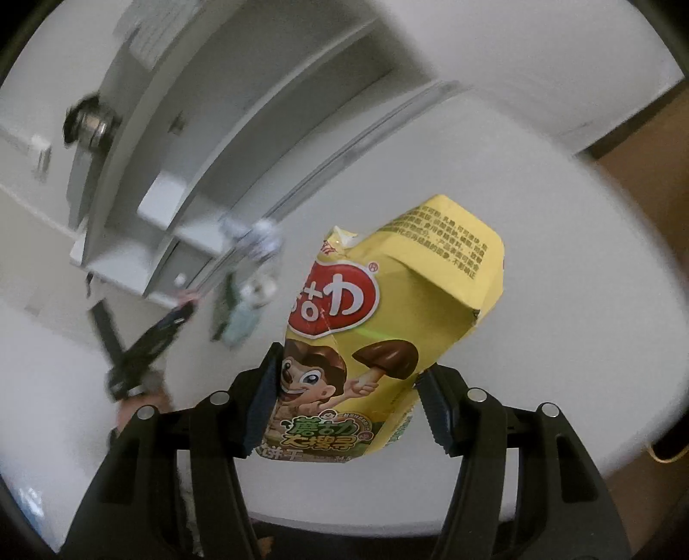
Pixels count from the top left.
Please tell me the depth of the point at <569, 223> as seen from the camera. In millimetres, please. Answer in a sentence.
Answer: It's 129 mm away.
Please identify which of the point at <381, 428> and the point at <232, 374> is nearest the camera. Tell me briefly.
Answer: Going with the point at <381, 428>.
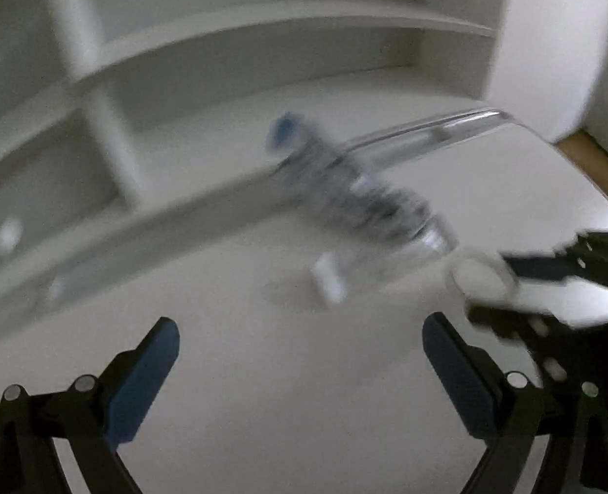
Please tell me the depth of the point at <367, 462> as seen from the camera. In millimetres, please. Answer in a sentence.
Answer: It's 124 mm away.
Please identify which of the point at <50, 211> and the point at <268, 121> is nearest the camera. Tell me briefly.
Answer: Going with the point at <50, 211>.
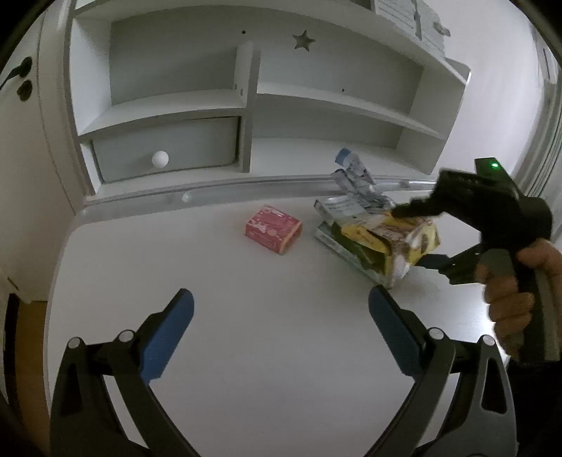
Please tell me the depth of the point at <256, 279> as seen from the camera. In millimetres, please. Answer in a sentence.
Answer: It's 200 mm away.
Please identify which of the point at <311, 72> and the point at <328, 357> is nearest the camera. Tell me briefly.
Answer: Going with the point at <328, 357>.
